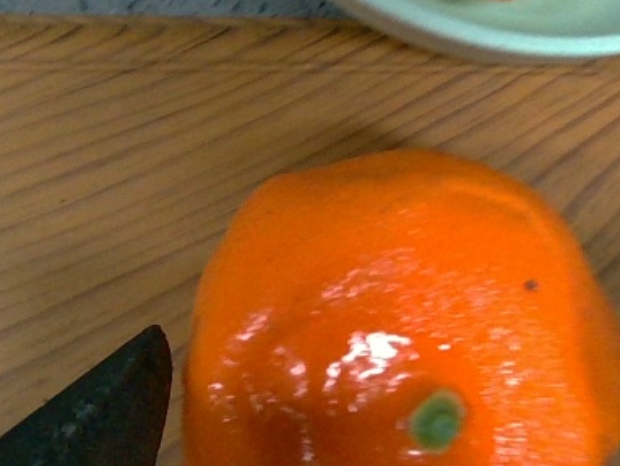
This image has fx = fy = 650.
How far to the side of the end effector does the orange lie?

left 6mm

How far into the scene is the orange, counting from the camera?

81mm

